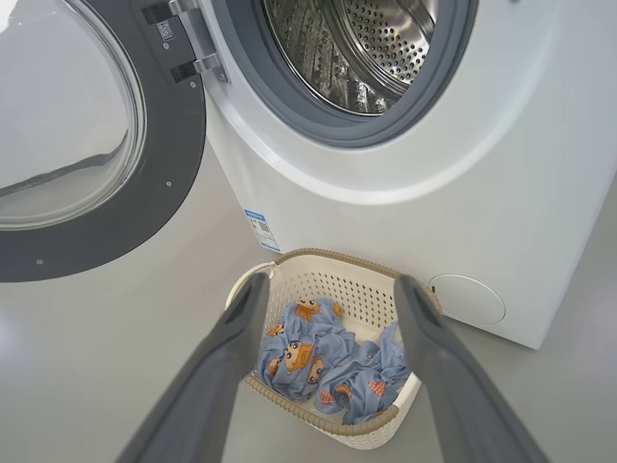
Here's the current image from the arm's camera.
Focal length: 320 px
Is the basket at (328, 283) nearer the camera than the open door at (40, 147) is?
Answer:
no
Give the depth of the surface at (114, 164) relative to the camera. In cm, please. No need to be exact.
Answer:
44 cm
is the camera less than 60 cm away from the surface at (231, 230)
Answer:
no
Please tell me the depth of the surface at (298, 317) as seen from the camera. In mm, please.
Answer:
503 mm
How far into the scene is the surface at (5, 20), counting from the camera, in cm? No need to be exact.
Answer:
33 cm
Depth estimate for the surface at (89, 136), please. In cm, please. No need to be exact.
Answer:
42 cm
